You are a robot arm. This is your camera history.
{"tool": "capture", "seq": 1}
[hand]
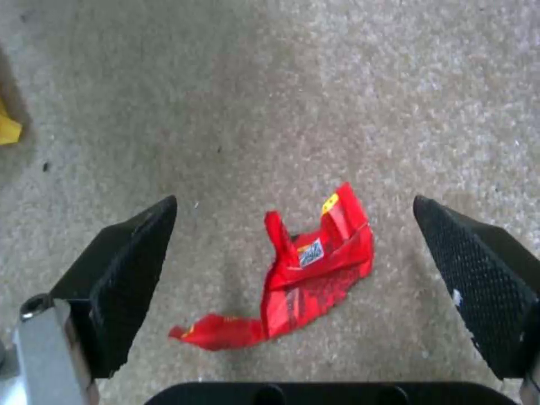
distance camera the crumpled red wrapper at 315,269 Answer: About 0.146 meters.
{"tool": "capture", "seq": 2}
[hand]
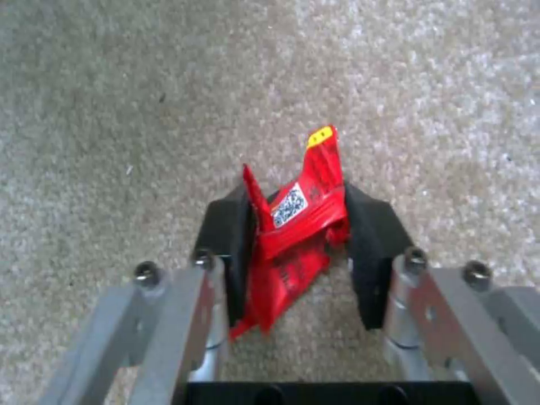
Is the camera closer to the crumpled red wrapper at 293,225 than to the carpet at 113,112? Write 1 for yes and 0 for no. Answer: 1
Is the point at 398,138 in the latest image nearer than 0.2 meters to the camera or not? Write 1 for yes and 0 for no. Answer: 1
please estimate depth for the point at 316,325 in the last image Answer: About 0.118 meters.
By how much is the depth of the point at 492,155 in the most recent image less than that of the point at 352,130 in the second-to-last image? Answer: 0.046 meters.
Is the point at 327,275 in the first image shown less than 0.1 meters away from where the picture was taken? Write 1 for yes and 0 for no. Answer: 0
